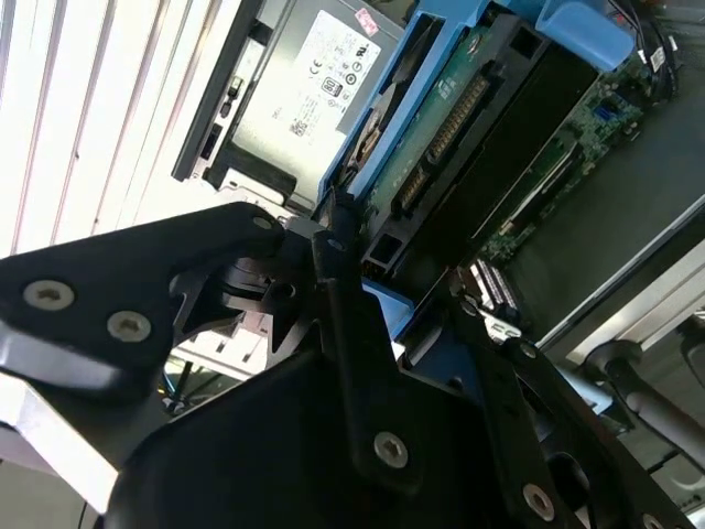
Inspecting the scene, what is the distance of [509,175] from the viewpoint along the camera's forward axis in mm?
113

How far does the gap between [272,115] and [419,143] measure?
0.192 metres

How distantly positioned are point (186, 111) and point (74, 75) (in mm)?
238

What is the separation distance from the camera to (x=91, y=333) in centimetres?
6.4

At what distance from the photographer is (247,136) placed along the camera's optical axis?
0.974 ft

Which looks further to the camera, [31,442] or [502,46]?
[502,46]

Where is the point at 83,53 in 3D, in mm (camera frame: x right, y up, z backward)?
(-257, 201, -415)

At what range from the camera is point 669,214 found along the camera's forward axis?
1.097 ft

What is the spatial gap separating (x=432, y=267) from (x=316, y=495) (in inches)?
3.11

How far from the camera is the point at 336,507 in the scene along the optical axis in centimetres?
6.0

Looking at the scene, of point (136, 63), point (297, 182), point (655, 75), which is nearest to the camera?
point (297, 182)

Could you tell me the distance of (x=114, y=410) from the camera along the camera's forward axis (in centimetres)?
6.4

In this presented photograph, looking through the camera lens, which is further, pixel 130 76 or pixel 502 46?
pixel 130 76

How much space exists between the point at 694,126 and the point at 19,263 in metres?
0.467

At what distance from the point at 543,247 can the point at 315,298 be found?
0.433m

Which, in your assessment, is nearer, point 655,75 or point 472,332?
point 472,332

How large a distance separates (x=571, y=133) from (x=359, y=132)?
33.2 cm

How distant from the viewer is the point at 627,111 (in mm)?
424

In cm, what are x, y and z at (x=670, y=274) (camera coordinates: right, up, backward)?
(41.3, -1.6, -55.8)

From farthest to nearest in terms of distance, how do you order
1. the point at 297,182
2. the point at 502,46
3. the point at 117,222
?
the point at 117,222
the point at 297,182
the point at 502,46

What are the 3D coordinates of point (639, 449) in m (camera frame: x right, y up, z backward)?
(1.343, -0.867, -2.007)

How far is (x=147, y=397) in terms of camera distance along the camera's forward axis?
0.221 feet

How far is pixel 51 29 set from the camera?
1.324 feet
